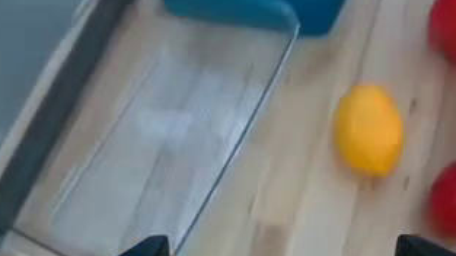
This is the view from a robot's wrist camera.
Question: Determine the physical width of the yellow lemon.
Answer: 0.05 m

